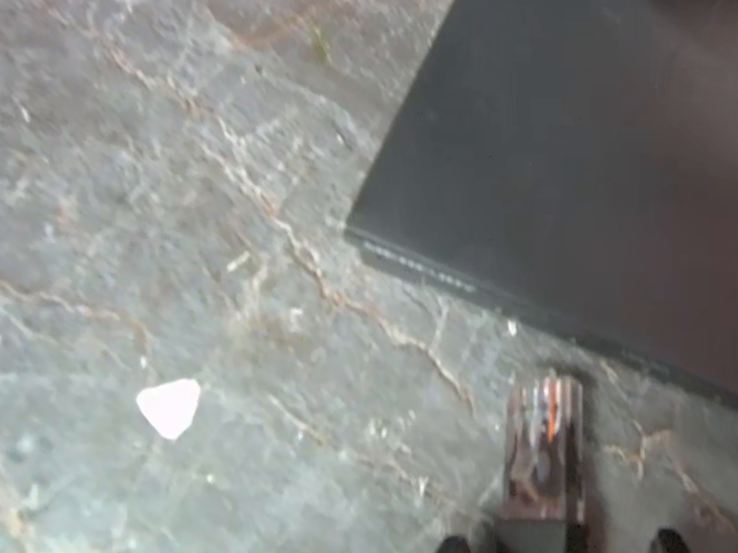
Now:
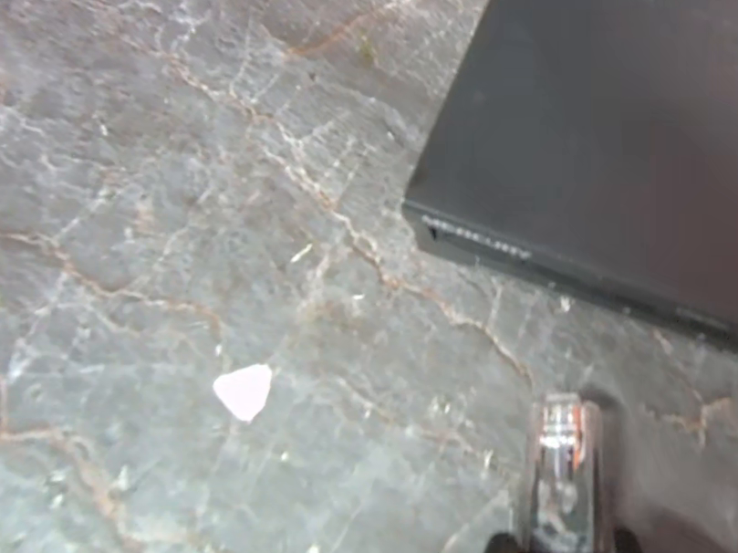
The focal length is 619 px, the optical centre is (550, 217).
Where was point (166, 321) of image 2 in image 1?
[87, 329]
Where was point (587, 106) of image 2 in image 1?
[543, 133]
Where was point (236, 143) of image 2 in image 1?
[172, 138]
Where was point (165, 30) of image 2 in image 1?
[99, 7]
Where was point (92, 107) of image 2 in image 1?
[13, 88]
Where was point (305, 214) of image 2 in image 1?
[244, 220]
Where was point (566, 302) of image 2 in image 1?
[512, 326]
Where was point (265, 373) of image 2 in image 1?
[192, 389]
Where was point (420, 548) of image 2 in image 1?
out of view
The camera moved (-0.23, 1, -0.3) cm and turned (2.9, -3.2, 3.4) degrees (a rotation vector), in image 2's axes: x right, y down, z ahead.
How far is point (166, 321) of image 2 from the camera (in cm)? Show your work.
Match in image 1: (87, 329)
Lens distortion: small
Without the rotation = (87, 329) rotated by (-2.9, 3.2, -3.4) degrees = (142, 382)
Parallax in y = 382 - 321 = 61 px
Pixels from centre = 382 - 217 = 165 px
Depth = (focal length · move down - pixels from centre · move ahead) / parallax = (619 · 1 - 165 · (-0.3)) / 61 = (619 - (-49.5)) / 61 = 668.5 / 61 = 11.0 cm
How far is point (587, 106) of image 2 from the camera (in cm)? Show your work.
Match in image 1: (543, 133)
Lens distortion: small
Without the rotation = (543, 133) rotated by (-2.9, 3.2, -3.4) degrees = (573, 164)
Parallax in y = 164 - 106 = 58 px
Pixels from centre = 164 - 217 = -53 px
Depth = (focal length · move down - pixels from centre · move ahead) / parallax = (619 · 1 - (-53) · (-0.3)) / 58 = (619 - 15.9) / 58 = 603.1 / 58 = 10.4 cm
